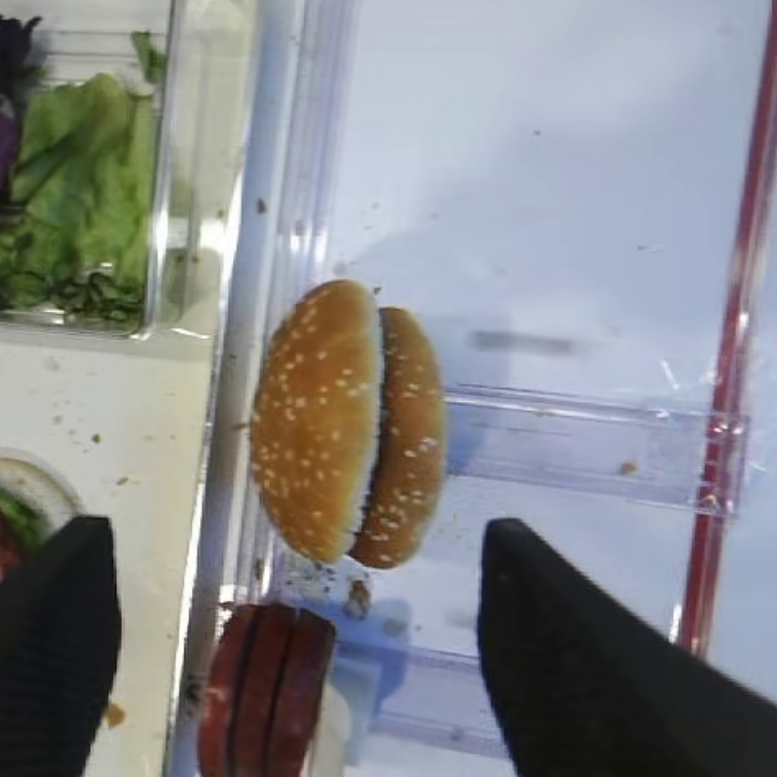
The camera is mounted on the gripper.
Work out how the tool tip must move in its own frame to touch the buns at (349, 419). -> 1.5 centimetres right, 2.7 centimetres down, 10.8 centimetres forward
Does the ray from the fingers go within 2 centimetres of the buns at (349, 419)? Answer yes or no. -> no
